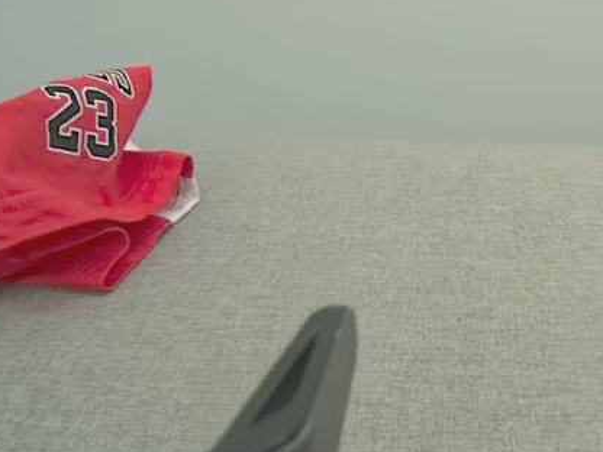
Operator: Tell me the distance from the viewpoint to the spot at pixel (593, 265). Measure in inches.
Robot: 12.0
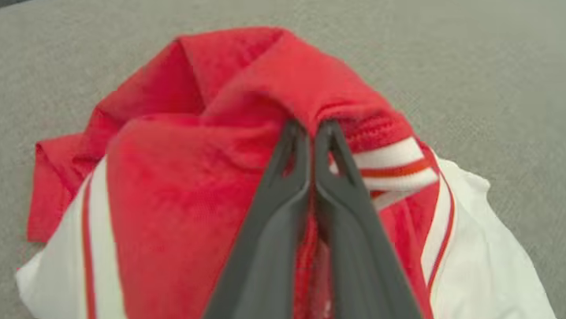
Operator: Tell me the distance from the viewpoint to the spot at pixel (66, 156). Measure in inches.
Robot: 7.6
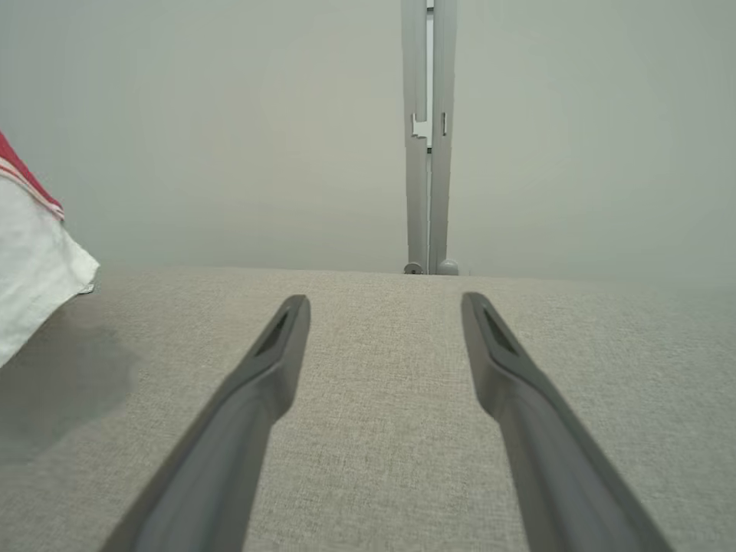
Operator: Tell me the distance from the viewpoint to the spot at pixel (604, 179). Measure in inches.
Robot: 23.4
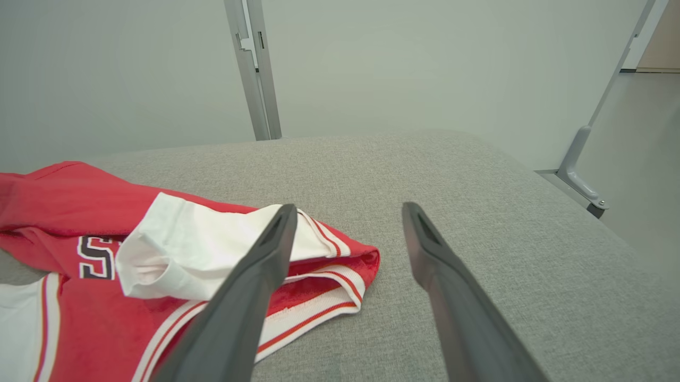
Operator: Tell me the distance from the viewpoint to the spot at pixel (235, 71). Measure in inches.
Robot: 25.0
